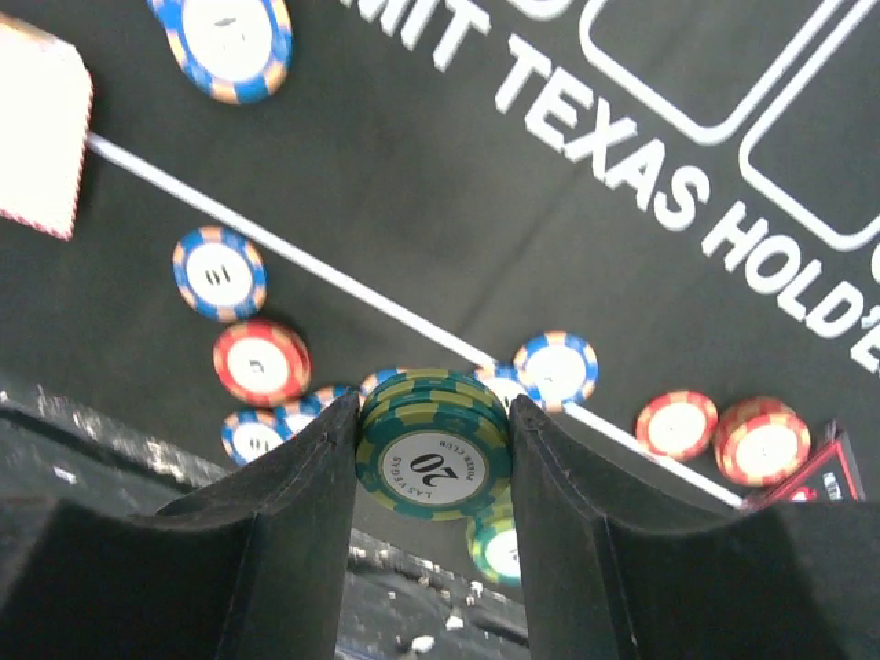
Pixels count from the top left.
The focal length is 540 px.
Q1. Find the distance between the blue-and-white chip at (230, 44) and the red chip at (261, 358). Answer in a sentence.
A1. I'd say 124mm.

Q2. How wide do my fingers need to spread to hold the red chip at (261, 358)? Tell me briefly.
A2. Approximately 42mm.

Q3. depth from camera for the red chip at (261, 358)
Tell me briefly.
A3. Looks like 238mm.

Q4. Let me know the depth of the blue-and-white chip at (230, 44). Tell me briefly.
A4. 172mm.

